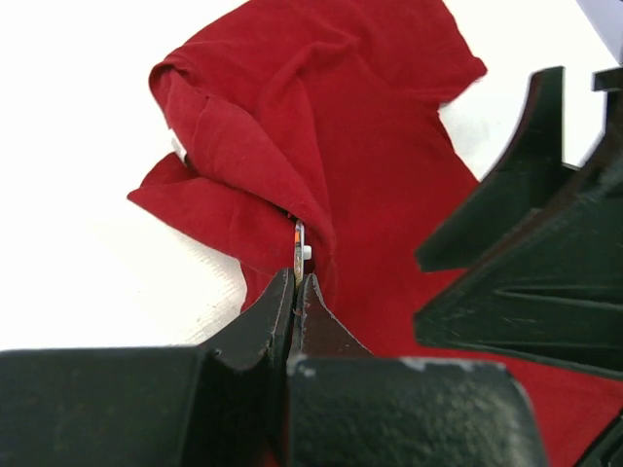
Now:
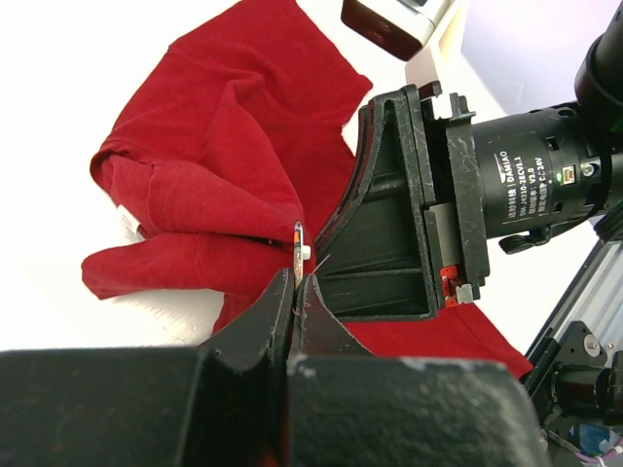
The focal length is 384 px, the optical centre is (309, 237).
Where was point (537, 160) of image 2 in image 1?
out of view
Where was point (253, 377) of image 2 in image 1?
on the gripper
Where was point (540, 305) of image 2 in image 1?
out of view
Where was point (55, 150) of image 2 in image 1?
[139, 115]
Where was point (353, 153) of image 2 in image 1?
[448, 132]
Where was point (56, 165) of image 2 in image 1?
[139, 131]
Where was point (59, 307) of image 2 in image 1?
[134, 276]
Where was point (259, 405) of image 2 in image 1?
on the gripper
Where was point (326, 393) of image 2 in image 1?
on the gripper
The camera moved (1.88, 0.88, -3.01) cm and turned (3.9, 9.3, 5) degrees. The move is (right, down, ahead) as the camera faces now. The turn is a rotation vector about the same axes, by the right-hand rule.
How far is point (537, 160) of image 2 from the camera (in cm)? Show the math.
Same point in image 1: out of view, so can't triangulate
Depth by eye ≈ 16.1 cm
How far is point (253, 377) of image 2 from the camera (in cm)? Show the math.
Same point in image 1: it moves with the camera, so can't triangulate
Depth by eye ≈ 5.0 cm
